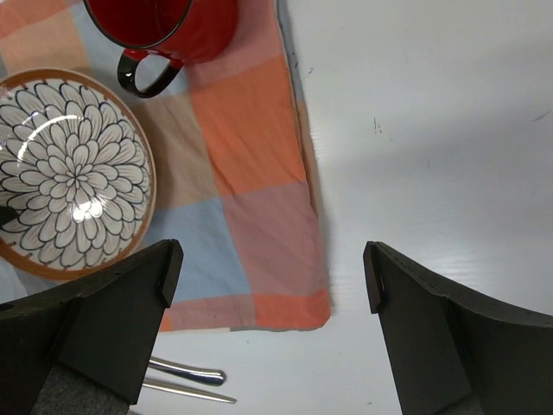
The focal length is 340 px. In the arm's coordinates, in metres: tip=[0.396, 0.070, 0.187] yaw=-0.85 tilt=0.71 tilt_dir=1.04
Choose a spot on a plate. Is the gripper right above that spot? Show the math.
Plate: at (73, 173)
Spot straight below the gripper: (327, 190)
Offset right in the image: about -0.271 m
Offset up in the image: about 0.009 m
Image right, in the arm's axes = (cos(yaw), sin(yaw)) = (cos(-0.85), sin(-0.85)) = (0.660, -0.751)
Image up, in the arm's axes = (-sin(yaw), cos(yaw)) = (0.751, 0.660)
Move = offset right * image right + offset up * image up = -0.271 * (0.660, -0.751) + 0.009 * (0.751, 0.660) = (-0.172, 0.209) m
Goal = tip + move = (0.396, 0.070) + (-0.172, 0.209) = (0.224, 0.279) m
Length of the move = sqrt((-0.172)^2 + 0.209^2) = 0.271 m
Lined up (within 0.02 m)? 0.271 >= 0.02, so no
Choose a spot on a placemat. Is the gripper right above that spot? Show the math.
Placemat: at (259, 207)
Spot straight below the gripper: (327, 190)
Offset right in the image: about -0.061 m
Offset up in the image: about -0.017 m
Image right, in the arm's axes = (cos(yaw), sin(yaw)) = (cos(-0.85), sin(-0.85)) = (0.660, -0.751)
Image up, in the arm's axes = (-sin(yaw), cos(yaw)) = (0.751, 0.660)
Move = offset right * image right + offset up * image up = -0.061 * (0.660, -0.751) + (-0.017) * (0.751, 0.660) = (-0.053, 0.035) m
Goal = tip + move = (0.396, 0.070) + (-0.053, 0.035) = (0.343, 0.105) m
Length of the move = sqrt((-0.053)^2 + 0.035^2) = 0.064 m
Lined up (within 0.02 m)? 0.064 >= 0.02, so no
